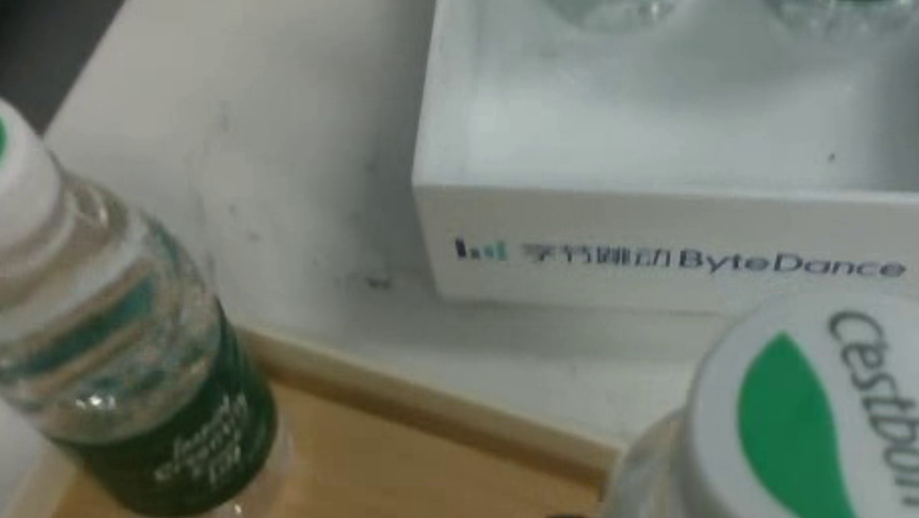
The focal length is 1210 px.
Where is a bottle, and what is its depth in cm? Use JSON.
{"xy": [85, 312], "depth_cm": 28.9}
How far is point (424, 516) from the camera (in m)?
0.406
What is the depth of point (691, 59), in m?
0.481
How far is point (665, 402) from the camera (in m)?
0.423
